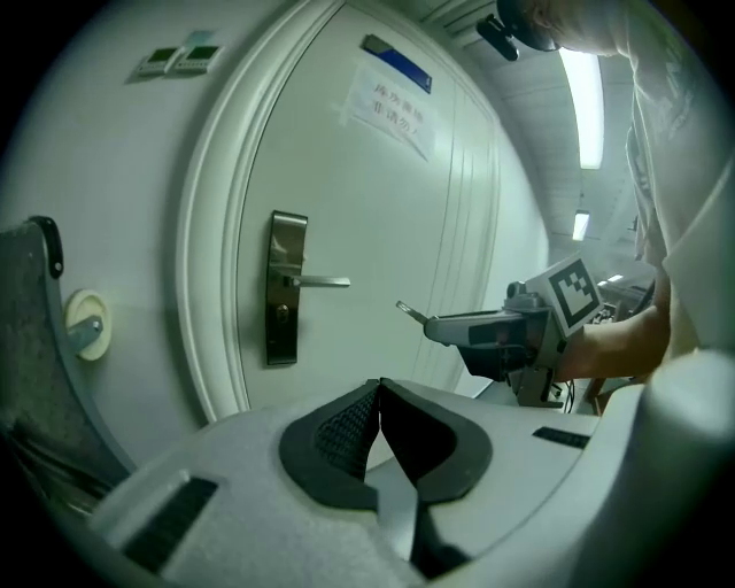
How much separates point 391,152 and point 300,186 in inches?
10.67

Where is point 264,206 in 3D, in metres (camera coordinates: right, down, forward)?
(-0.205, -0.171, 0.286)

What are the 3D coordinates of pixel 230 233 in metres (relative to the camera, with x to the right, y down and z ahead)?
(-0.259, -0.112, 0.261)

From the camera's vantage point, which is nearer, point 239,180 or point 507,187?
point 239,180

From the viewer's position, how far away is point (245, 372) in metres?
0.328

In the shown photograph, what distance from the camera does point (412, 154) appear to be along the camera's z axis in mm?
428

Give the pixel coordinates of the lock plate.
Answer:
[286,289]

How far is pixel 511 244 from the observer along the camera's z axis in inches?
37.64

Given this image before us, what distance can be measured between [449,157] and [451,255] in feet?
1.220

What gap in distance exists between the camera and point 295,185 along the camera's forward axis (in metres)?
0.305

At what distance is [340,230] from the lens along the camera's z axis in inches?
14.97

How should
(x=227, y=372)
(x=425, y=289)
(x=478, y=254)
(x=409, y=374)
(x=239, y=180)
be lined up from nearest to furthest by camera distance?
1. (x=239, y=180)
2. (x=227, y=372)
3. (x=425, y=289)
4. (x=409, y=374)
5. (x=478, y=254)

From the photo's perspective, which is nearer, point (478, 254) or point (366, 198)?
point (366, 198)

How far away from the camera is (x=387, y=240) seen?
0.456m

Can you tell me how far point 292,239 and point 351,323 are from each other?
9.96 inches

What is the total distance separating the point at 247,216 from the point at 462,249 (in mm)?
720

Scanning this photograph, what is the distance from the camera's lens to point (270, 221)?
0.983 ft

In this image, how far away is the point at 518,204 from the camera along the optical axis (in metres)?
0.965

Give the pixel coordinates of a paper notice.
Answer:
(389, 103)
